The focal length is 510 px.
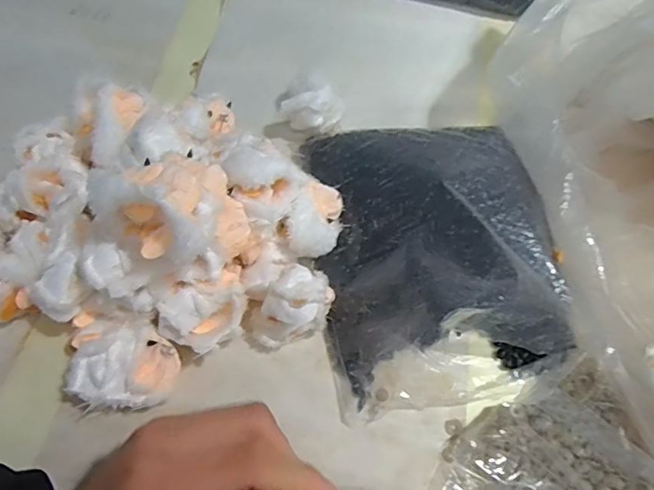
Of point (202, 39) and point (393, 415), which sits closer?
point (393, 415)

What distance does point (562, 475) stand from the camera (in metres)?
0.315

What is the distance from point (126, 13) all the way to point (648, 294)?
0.543 metres

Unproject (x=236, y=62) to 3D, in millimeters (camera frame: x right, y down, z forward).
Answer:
(-90, -181, 500)

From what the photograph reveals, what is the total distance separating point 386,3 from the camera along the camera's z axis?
547mm

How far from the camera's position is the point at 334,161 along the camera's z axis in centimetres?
41.4

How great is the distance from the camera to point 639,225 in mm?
420

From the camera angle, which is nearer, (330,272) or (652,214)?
(330,272)

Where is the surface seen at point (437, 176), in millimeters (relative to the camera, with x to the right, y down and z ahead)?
(84, -52, 386)

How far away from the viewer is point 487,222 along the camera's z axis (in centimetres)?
37.6

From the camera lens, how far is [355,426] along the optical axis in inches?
13.19

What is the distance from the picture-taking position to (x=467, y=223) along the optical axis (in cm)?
38.0

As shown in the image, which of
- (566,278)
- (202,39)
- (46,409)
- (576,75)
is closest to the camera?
(46,409)

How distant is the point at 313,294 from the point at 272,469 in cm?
12.9

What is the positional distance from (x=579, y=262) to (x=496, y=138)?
0.129 m

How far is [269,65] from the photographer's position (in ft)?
1.647

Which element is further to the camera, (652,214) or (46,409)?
(652,214)

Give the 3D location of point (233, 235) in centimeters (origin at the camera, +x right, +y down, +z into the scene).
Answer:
(-6.2, -0.6, 33.5)

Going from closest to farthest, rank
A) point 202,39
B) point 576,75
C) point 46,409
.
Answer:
point 46,409 → point 576,75 → point 202,39

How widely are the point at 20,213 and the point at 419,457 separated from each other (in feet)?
1.061

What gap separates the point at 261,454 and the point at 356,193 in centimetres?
22.3

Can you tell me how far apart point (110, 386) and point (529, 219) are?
312mm

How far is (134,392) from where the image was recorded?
31.0 cm
